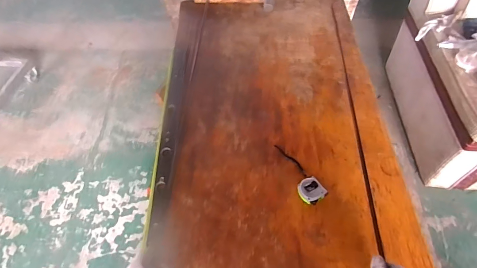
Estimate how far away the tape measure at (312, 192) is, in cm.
77.1
